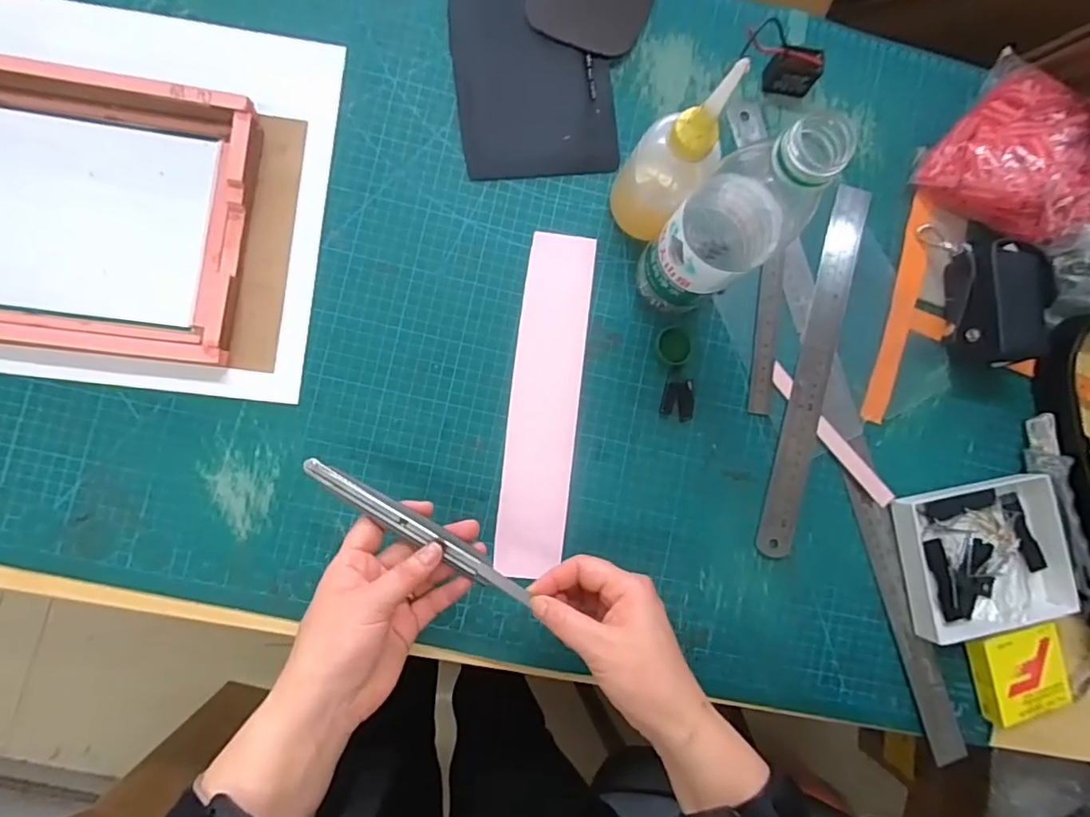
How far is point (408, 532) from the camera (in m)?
0.37
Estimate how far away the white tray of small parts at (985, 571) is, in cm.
47.9
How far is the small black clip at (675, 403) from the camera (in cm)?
46.7
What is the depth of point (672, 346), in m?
0.46
